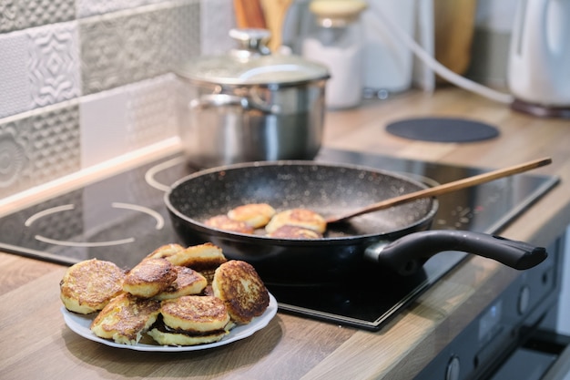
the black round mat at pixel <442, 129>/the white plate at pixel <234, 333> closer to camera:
The white plate.
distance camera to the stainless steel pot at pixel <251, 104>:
1.8 metres.
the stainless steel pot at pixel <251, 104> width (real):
0.2 metres.
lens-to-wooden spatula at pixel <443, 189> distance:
1.5 metres.
